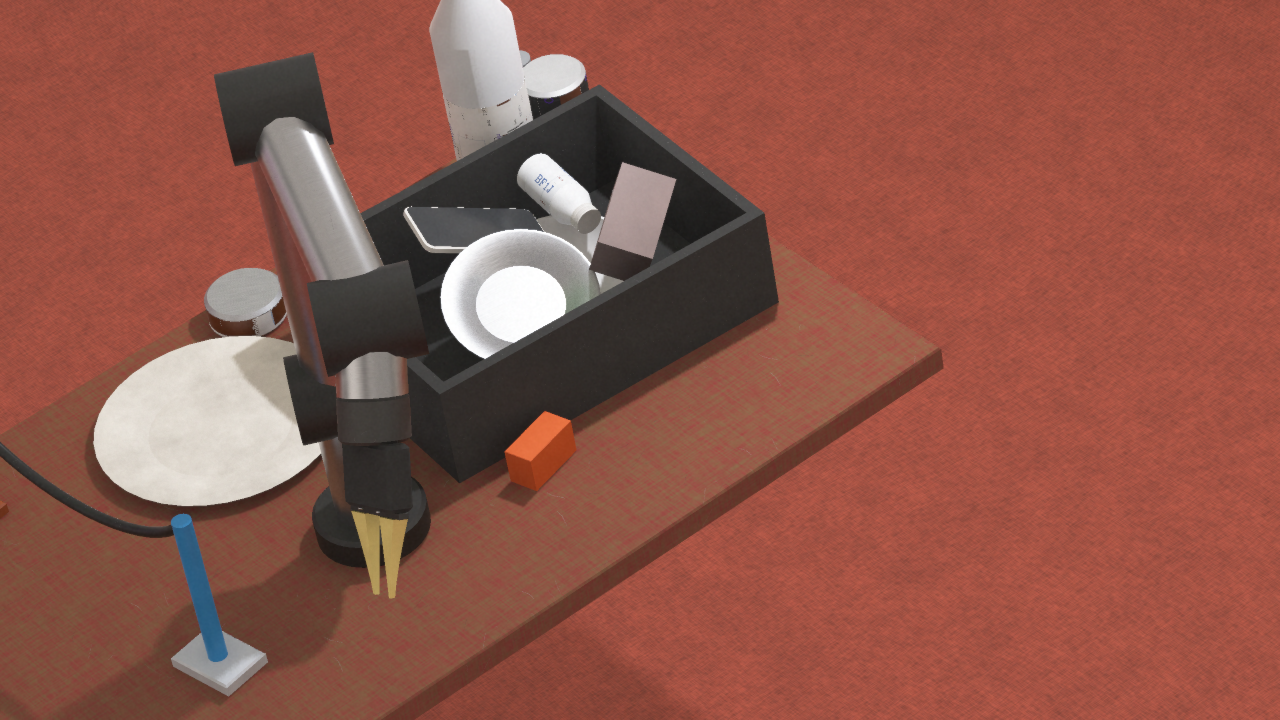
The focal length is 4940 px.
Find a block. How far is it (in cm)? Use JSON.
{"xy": [540, 450], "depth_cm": 492.2}
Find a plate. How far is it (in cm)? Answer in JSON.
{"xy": [204, 424], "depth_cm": 508.3}
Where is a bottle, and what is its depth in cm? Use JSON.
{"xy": [558, 193], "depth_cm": 513.9}
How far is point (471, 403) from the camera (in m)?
4.919
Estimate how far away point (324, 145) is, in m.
4.589
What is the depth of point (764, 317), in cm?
509.2
